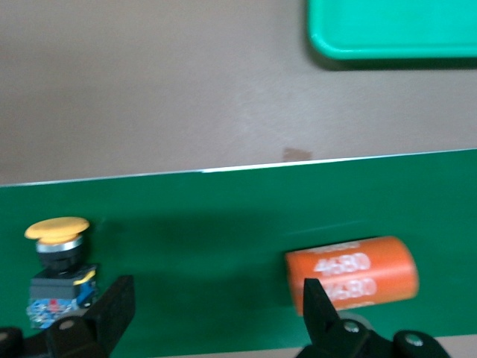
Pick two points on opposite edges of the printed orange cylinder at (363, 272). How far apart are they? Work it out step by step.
Physical size ~ 9.2 cm
Opposite edges: (289, 284), (415, 264)
Apparent size = sqrt((415 - 289)**2 + (284 - 264)**2) = 128 px
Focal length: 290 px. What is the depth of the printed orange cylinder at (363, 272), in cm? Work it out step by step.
Distance from the camera = focal length * physical size / apparent size = 290 * 9.2 / 128 = 20.8 cm
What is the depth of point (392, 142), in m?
0.29
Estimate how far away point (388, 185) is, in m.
0.22
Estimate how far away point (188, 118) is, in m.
0.29
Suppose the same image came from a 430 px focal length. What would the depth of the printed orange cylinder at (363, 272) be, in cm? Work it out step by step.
Distance from the camera = focal length * physical size / apparent size = 430 * 9.2 / 128 = 30.9 cm
